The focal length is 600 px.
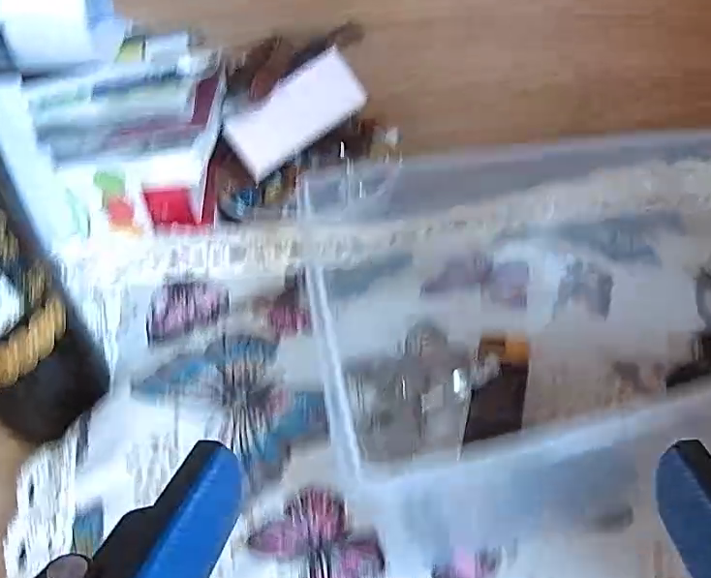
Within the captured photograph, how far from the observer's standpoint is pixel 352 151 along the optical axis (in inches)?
13.07

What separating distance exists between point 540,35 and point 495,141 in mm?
83

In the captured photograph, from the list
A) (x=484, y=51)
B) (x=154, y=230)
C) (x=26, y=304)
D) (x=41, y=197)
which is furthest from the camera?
(x=484, y=51)

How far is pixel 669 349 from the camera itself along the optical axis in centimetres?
25.2

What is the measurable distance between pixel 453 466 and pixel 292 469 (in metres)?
0.102

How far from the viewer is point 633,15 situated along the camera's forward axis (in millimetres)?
350

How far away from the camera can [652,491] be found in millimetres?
195

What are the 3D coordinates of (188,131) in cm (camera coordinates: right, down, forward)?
(-7.9, -7.2, 26.4)

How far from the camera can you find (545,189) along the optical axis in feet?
1.074

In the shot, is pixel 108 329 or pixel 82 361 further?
pixel 108 329

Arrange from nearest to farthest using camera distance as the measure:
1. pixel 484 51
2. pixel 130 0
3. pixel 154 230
pixel 154 230 < pixel 130 0 < pixel 484 51

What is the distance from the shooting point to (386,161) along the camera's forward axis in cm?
32.8

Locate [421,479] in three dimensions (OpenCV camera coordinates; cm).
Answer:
(1.6, 4.8, 14.3)

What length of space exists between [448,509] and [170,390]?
0.147 meters

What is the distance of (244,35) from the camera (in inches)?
13.38

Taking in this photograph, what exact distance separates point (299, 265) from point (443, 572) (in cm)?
17.0

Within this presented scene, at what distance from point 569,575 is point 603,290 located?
0.521ft

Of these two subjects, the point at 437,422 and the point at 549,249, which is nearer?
the point at 437,422

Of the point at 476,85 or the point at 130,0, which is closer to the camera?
the point at 130,0

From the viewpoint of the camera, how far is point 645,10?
0.347 meters

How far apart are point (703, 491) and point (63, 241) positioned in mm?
276

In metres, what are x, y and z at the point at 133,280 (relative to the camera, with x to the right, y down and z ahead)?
(-0.116, -0.004, 0.295)

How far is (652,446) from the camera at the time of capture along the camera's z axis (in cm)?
15.9
